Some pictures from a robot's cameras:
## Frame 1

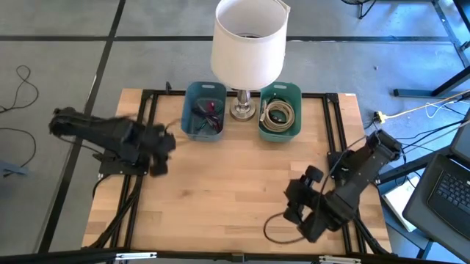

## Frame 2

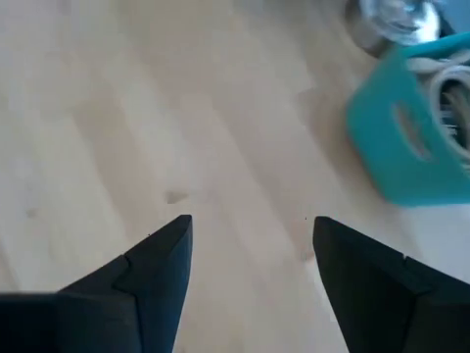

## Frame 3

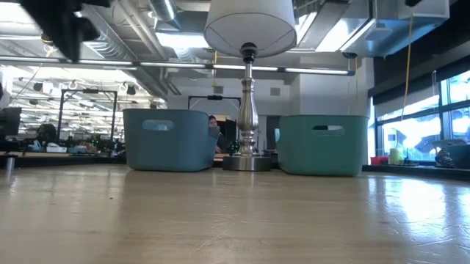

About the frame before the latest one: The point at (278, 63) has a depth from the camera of 39.5 cm.
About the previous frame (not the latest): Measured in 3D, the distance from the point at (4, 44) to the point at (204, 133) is 21.7 cm.
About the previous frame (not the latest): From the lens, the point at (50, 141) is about 29.3 cm away.
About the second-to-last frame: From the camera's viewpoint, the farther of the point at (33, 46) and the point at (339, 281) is the point at (33, 46).
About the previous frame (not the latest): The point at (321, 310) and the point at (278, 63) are 28.6 cm apart.
